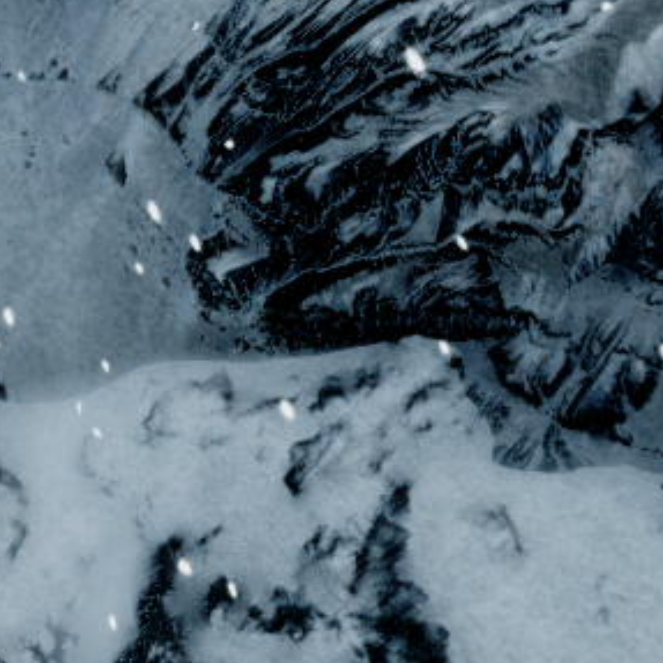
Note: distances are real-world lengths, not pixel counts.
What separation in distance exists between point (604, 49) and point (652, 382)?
55.1 inches

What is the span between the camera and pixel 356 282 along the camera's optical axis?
386cm

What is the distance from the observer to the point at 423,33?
3.56 metres

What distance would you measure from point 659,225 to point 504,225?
0.59 metres

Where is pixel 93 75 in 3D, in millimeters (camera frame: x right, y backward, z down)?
(-1601, -4673, -1729)

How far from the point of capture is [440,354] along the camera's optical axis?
388 centimetres

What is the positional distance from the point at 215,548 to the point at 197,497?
1.02ft

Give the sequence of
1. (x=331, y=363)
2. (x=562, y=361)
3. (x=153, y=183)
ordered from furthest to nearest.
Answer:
1. (x=153, y=183)
2. (x=331, y=363)
3. (x=562, y=361)

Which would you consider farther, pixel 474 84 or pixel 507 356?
pixel 507 356

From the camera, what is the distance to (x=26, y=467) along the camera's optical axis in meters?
4.27

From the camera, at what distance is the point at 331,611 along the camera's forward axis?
3.36 m

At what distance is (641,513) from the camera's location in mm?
3455

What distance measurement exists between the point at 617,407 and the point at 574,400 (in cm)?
17

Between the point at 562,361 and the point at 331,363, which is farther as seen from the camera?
the point at 331,363

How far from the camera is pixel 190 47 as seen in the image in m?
4.32

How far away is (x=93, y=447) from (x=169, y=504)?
64cm

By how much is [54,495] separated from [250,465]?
1.27 metres

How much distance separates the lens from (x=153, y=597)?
368 cm

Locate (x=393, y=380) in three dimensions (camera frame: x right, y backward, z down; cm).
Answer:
(27, -387, 23)

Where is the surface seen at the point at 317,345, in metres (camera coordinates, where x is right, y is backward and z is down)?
(-0.11, -4.09, 0.07)

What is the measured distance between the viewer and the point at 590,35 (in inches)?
130

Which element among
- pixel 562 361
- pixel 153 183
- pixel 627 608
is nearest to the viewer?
pixel 627 608
